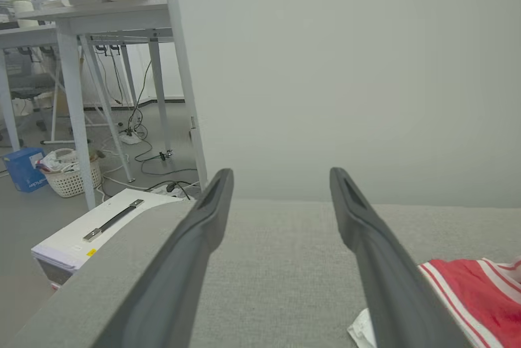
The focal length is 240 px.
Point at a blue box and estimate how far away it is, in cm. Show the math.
Pixel: (29, 180)
Edge pixels: (21, 149), (35, 189)
Apparent size = √((35 - 21)² + (189 - 149)²) = 42 px
Physical size ≈ 21.4 cm
Depth = focal length · physical size / apparent size = 240 · 21.4 / 42 = 122.3 cm
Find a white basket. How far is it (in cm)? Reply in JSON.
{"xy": [65, 181], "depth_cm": 112.1}
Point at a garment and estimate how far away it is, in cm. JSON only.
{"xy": [517, 303], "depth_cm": 21.9}
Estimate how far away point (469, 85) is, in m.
0.51
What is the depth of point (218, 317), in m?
0.25
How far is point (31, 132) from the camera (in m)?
2.02
